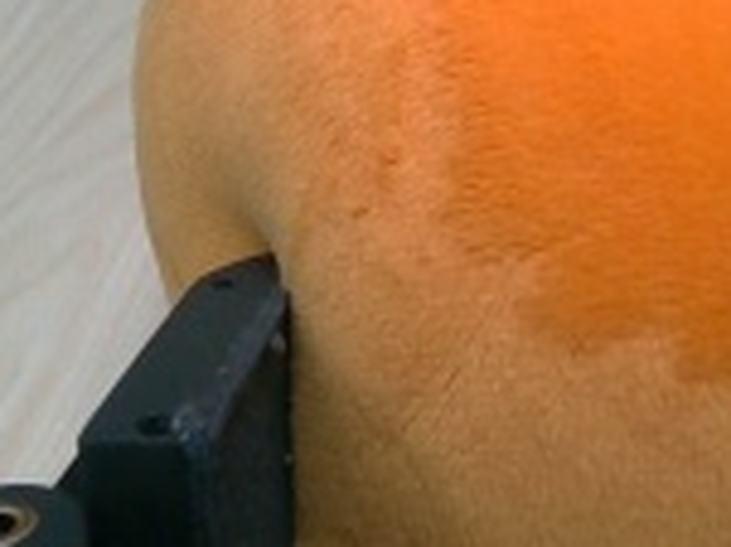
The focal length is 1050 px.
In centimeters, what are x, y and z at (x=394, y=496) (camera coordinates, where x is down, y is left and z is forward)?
(1.7, -0.2, 8.0)

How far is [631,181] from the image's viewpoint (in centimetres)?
7.5

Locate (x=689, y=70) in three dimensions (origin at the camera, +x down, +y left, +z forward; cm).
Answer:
(-1.5, -2.4, 7.5)

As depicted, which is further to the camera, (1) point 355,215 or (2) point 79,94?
(2) point 79,94

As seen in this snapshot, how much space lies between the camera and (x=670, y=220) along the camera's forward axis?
0.243 ft

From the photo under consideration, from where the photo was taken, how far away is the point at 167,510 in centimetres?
6.8

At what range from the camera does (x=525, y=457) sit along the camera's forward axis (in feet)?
0.249

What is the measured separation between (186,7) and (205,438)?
44 mm

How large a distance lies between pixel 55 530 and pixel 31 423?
0.139 m

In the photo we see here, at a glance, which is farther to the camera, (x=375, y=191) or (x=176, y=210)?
(x=176, y=210)

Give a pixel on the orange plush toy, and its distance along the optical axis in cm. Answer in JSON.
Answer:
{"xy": [612, 162], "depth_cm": 7.5}

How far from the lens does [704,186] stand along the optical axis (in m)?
0.074

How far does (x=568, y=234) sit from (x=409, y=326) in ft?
0.045

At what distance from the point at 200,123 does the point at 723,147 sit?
4.5cm

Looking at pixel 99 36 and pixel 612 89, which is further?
pixel 99 36

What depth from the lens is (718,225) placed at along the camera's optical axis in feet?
0.243

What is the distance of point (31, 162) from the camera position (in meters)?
0.250

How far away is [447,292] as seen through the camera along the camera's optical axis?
0.077m
